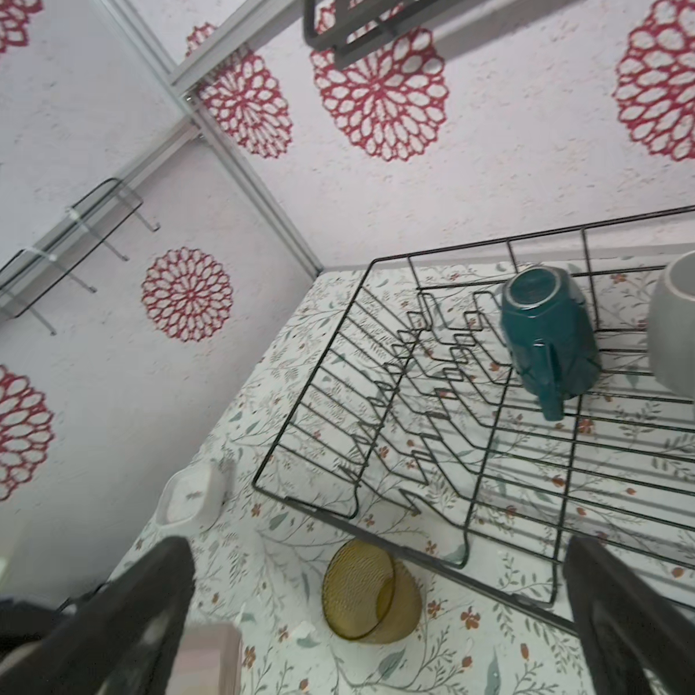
The lateral move that lines the hand up with the teal mug is 0.142 m right.
In the gripper's forward direction, the gap from the tips to the teal mug measures 0.253 m.
